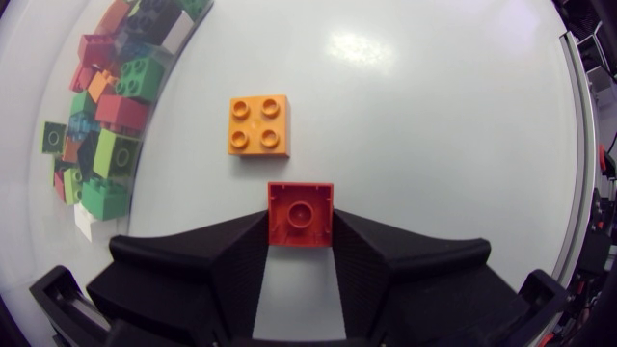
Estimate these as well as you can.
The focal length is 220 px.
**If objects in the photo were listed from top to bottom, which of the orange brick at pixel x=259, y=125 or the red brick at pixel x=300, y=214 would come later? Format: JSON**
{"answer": "the red brick"}

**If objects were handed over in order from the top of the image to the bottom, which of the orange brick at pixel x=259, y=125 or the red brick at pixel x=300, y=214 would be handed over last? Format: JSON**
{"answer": "the red brick"}

